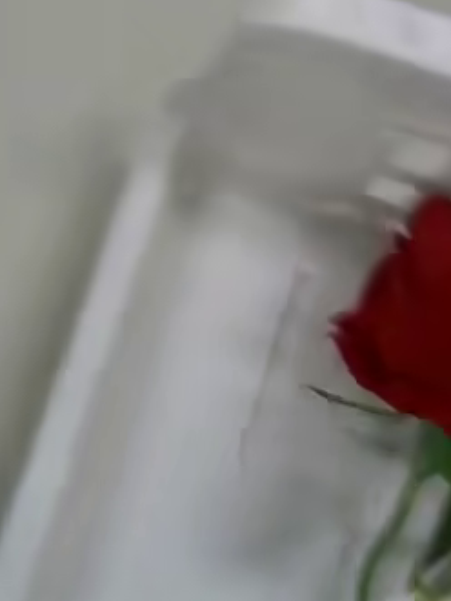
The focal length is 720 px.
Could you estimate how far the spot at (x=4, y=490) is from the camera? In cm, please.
About 28 cm
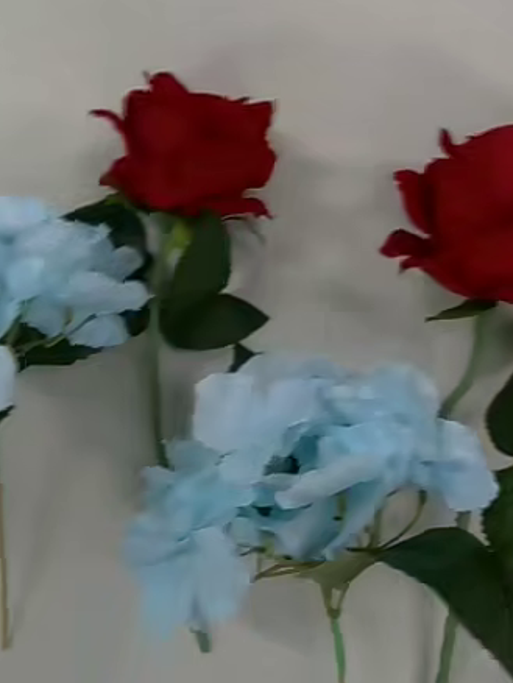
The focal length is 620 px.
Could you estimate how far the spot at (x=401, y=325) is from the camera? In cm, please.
About 30 cm
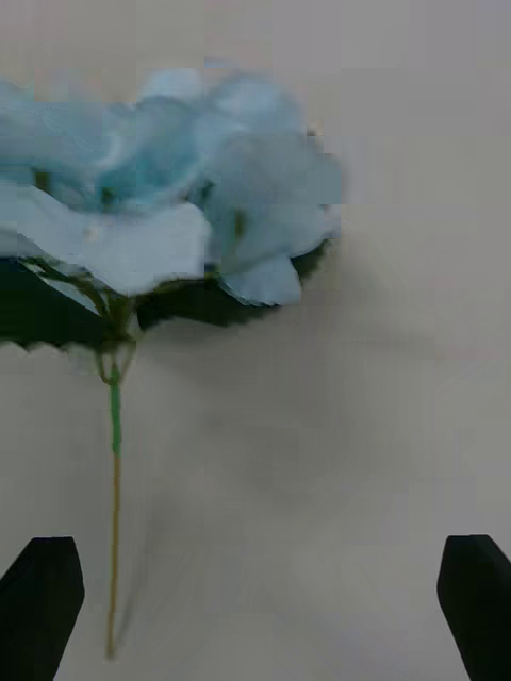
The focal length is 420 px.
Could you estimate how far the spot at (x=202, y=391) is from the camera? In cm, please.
About 22 cm
